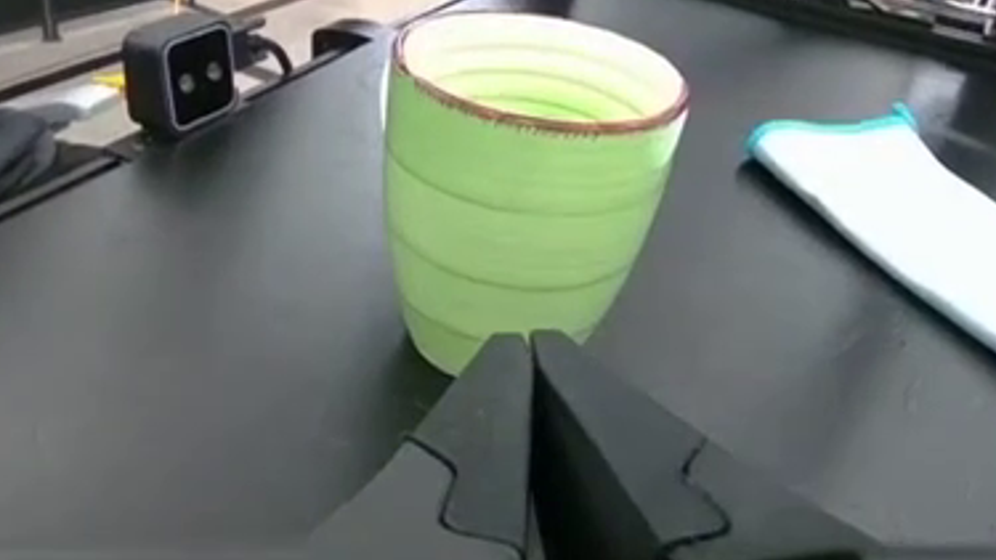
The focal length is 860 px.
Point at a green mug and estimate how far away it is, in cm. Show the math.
Position in the image: (527, 277)
Endpoints: (386, 193), (662, 193)
Size in pixels = 662 - 386 = 276 px
True size: about 8.3 cm
Distance from the camera = focal length * true size / size in pixels = 860 * 8.3 / 276 = 25.9 cm
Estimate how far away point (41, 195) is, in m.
0.36
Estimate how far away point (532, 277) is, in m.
0.25
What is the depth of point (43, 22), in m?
2.50
